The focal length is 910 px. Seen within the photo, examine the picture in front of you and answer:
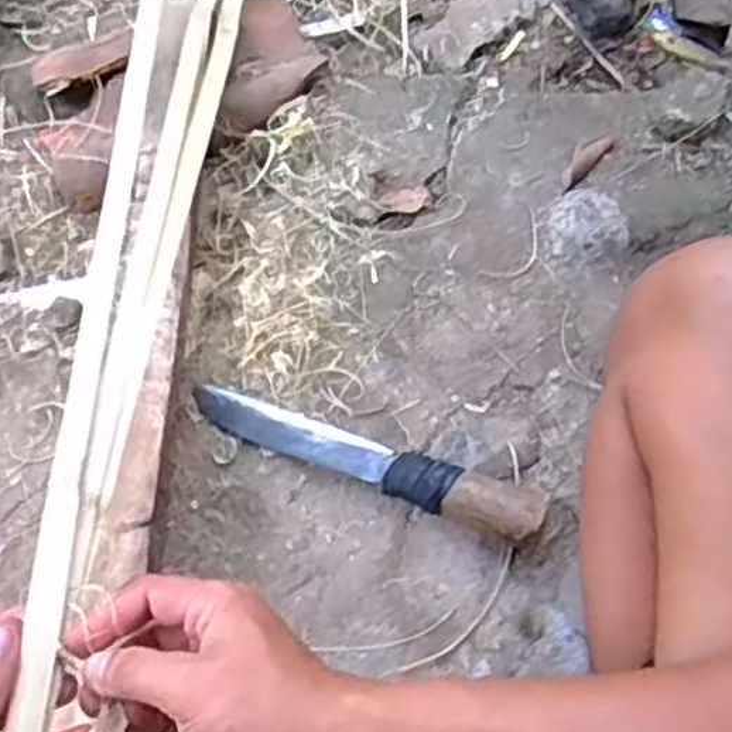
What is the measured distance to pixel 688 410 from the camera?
436mm

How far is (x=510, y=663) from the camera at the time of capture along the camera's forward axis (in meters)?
0.700

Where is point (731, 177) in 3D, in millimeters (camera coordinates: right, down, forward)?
(345, -178, 826)

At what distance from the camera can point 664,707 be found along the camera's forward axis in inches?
14.92

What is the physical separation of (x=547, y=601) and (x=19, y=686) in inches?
15.82

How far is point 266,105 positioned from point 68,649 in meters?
0.611

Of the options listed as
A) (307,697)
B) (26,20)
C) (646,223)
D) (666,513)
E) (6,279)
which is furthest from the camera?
(26,20)

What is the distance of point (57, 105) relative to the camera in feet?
3.190

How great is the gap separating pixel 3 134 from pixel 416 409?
21.61 inches

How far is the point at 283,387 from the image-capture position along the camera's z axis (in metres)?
0.789

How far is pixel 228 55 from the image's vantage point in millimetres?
800

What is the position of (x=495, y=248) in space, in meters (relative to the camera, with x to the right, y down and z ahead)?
(0.120, -0.109, 0.834)

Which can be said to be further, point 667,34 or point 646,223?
point 667,34

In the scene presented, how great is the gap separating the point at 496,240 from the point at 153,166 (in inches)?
12.58

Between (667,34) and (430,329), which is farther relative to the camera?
(667,34)

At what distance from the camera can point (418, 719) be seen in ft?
1.286

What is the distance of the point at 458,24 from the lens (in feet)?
3.166

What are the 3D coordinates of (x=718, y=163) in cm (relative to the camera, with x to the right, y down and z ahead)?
(33.6, -19.3, 83.4)

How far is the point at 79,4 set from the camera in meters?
1.044

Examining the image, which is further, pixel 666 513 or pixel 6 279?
pixel 6 279

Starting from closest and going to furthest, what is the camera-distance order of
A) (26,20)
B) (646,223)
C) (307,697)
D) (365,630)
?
1. (307,697)
2. (365,630)
3. (646,223)
4. (26,20)

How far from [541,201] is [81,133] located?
483 mm

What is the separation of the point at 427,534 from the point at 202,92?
15.88 inches
